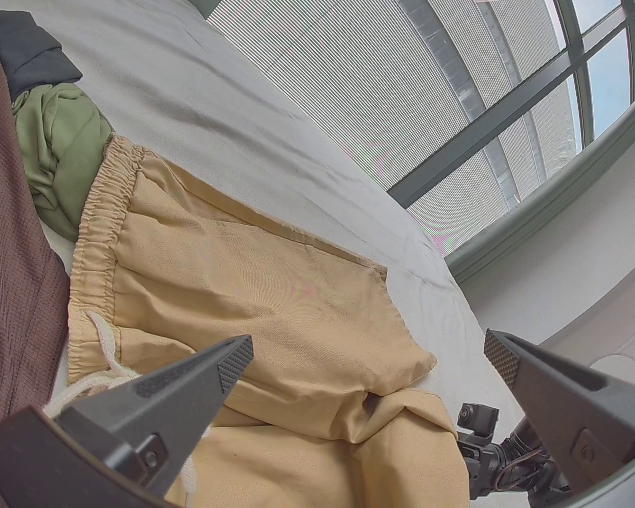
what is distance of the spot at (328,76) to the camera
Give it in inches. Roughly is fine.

Somewhere near 36 inches.

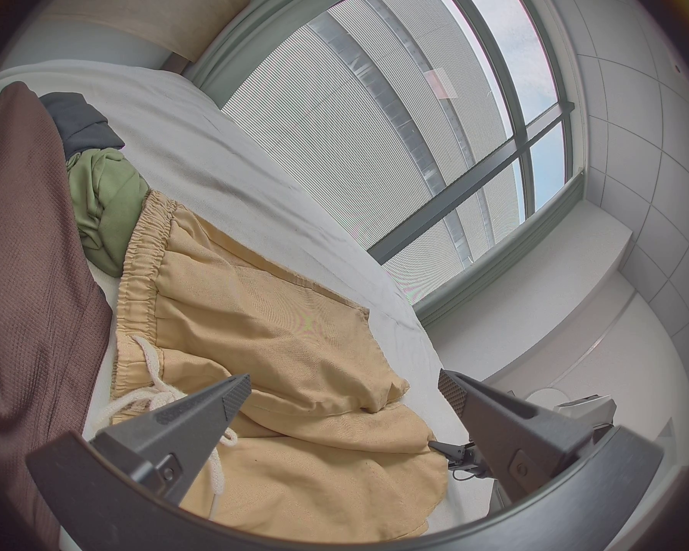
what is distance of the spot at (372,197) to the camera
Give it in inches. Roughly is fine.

Somewhere near 49 inches.

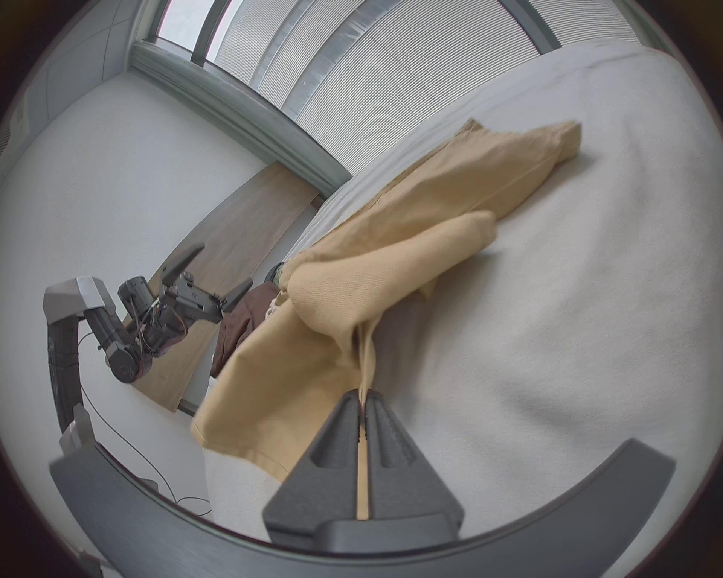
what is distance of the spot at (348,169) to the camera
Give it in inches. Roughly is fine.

Somewhere near 46 inches.

